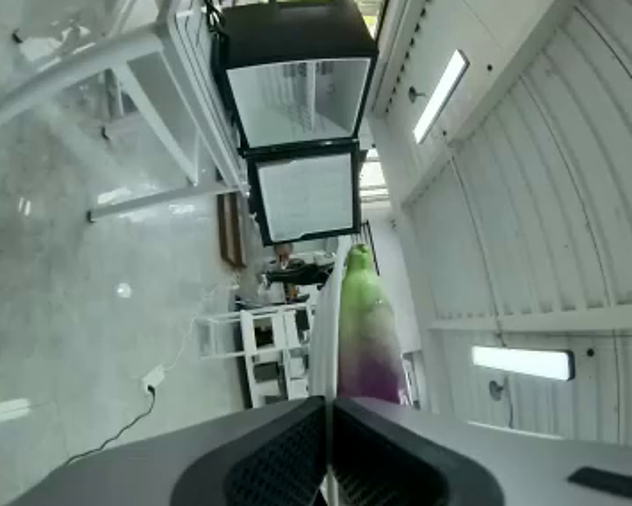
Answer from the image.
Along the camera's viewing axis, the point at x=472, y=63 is 219.3 centimeters out.
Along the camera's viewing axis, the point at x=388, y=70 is 377.3 centimeters out.
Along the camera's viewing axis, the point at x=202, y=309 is 241.6 centimeters out.
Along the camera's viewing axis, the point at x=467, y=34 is 211.8 centimeters out.
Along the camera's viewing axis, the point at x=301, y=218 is 120.7 centimeters out.
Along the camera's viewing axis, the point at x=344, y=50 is 67.5 centimeters out.
